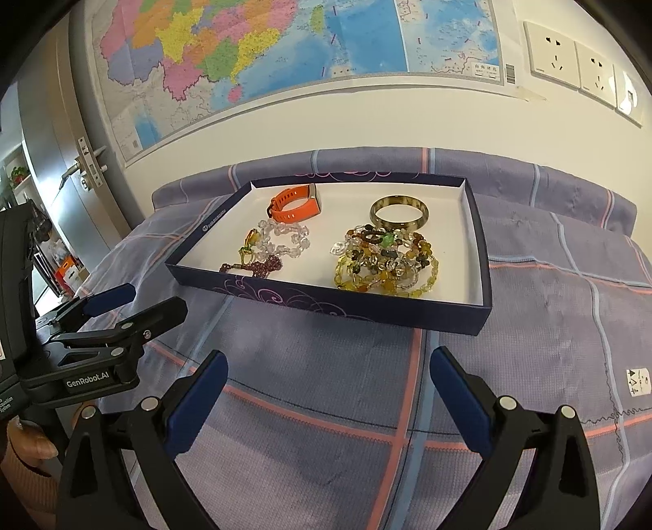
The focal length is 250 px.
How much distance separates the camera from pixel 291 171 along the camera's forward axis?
1.218 feet

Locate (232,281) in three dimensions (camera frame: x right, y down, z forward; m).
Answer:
(-0.078, 0.000, 0.196)

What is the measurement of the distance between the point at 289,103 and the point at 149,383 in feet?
1.32

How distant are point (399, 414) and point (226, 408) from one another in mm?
109

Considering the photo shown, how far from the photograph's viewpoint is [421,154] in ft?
0.95

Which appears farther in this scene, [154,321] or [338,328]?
[338,328]

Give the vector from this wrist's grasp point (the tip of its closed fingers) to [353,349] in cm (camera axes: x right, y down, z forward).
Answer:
(1.6, 0.7, 3.0)

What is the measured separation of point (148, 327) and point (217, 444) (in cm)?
8.4

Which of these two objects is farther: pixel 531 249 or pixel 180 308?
pixel 531 249

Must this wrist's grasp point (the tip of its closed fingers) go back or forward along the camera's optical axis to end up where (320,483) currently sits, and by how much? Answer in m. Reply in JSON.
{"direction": "back", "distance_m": 0.028}

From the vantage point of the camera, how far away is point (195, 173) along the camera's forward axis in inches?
18.23

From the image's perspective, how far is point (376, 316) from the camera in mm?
164

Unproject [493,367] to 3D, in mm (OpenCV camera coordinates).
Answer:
(104, 54, 125)

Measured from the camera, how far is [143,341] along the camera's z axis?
0.11m

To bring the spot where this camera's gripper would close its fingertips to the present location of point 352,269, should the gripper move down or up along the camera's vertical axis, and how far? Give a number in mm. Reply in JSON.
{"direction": "up", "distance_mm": 47}

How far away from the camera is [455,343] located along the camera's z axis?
144 millimetres

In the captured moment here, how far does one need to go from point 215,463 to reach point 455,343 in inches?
6.75

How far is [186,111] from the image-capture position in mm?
353

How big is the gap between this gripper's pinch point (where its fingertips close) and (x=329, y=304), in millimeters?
47

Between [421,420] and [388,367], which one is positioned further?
[388,367]

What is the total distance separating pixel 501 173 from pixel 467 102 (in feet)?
0.35

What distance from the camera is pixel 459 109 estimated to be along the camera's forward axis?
0.24 metres

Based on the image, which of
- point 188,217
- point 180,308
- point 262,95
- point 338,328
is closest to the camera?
point 180,308

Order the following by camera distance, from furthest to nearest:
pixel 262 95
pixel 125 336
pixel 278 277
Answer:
pixel 262 95
pixel 278 277
pixel 125 336

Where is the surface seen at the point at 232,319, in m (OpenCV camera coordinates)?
(-0.080, 0.032, 0.197)

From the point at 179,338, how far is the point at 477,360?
0.23 meters

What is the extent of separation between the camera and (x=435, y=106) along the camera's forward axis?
0.25 meters
